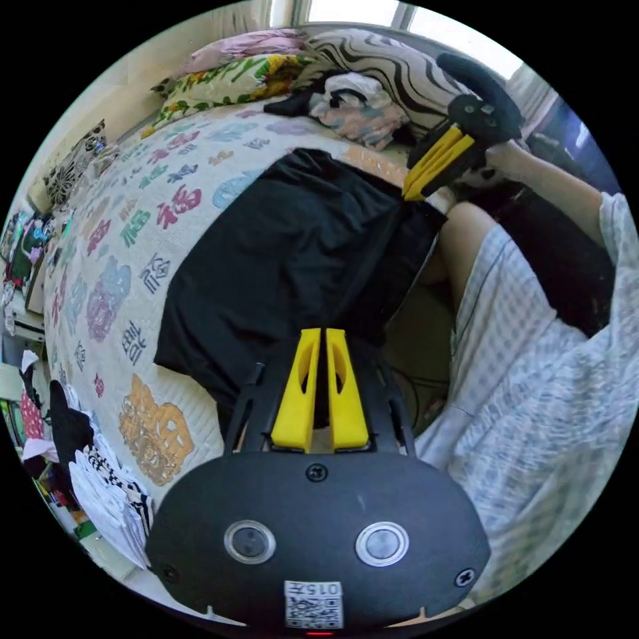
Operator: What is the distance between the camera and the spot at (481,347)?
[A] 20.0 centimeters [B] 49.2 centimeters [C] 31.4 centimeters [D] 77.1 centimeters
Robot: [A]
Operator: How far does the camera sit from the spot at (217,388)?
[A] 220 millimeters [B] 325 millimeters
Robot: [A]
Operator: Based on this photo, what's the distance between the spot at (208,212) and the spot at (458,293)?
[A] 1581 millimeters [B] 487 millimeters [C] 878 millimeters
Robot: [B]
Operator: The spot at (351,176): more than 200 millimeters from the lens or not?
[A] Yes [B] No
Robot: [A]
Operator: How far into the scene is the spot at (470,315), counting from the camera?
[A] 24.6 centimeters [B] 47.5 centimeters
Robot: [A]
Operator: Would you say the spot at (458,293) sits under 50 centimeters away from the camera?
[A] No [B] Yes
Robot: [B]
